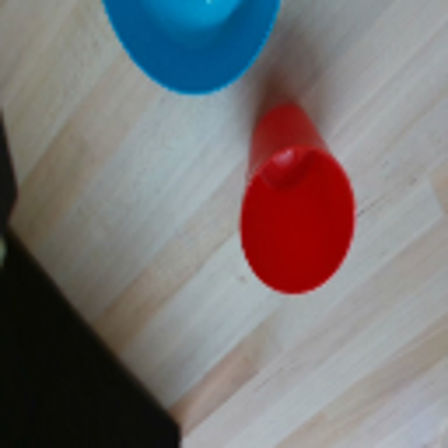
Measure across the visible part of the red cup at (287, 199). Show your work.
Real size ~ 7.7 cm
Edges: (246, 199), (351, 199)
Size in the image = 351 - 246 = 105 px
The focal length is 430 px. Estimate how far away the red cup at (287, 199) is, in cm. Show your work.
Depth = focal length * real size / size in the image = 430 * 7.7 / 105 = 31.5 cm
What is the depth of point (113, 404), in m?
0.401
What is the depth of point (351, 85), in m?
0.326
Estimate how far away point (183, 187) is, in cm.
35.8
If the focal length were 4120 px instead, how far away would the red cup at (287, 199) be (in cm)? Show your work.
Depth = focal length * real size / size in the image = 4120 * 7.7 / 105 = 302.1 cm
